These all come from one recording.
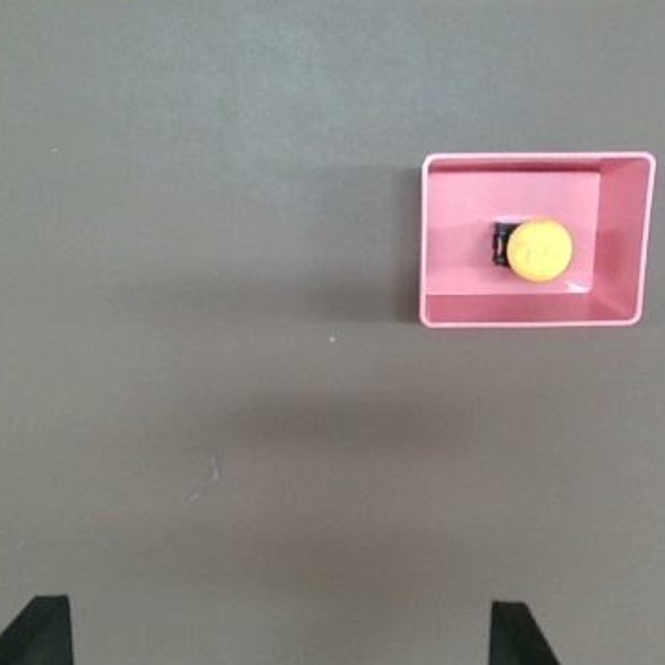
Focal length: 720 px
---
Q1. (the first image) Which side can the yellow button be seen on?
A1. right

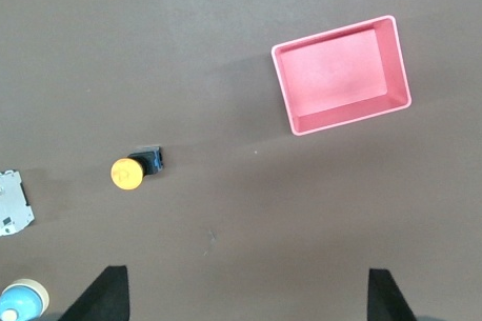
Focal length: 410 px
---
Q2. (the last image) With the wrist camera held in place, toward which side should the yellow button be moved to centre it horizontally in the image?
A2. right

